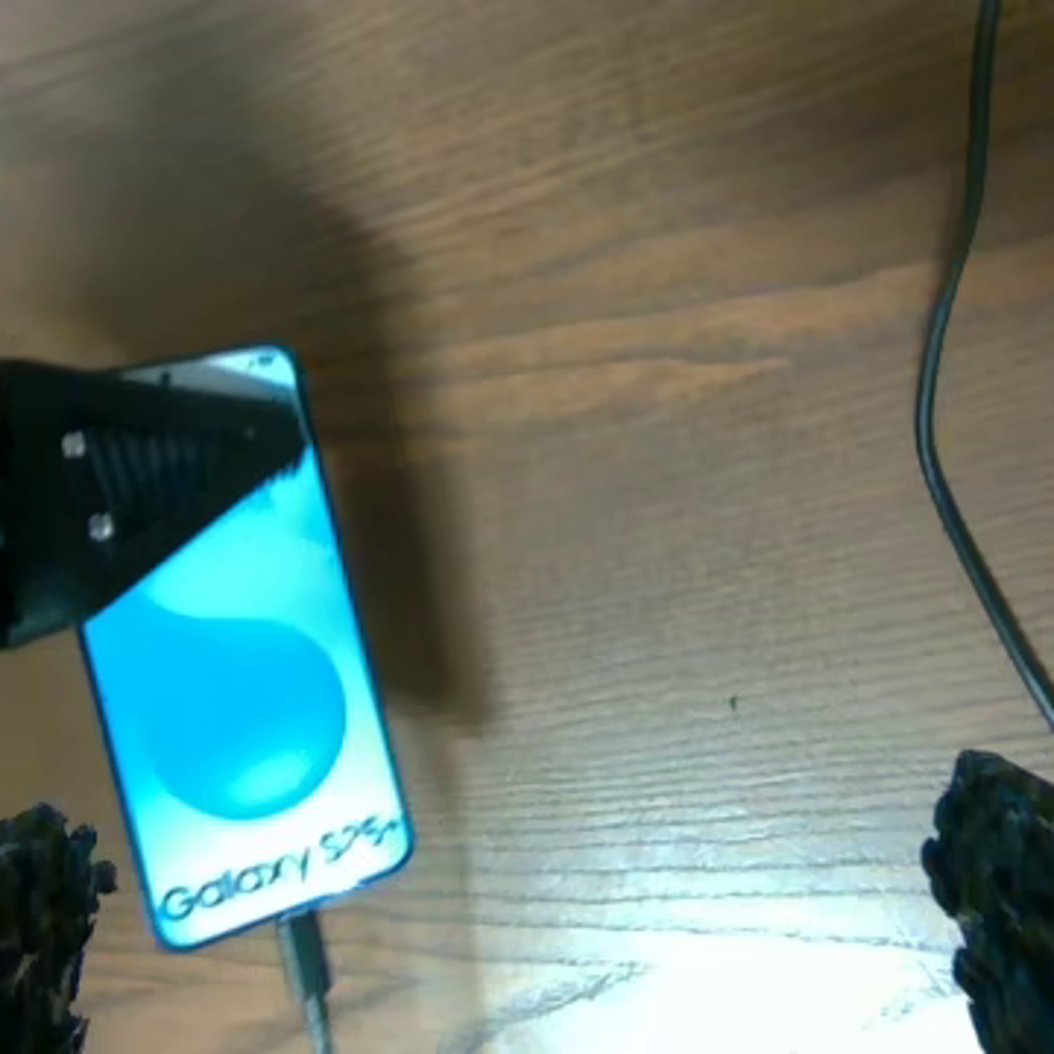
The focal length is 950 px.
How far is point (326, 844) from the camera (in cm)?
26.5
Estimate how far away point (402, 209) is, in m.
0.344
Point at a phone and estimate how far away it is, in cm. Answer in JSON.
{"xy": [226, 648], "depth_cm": 26.3}
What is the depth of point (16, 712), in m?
0.406
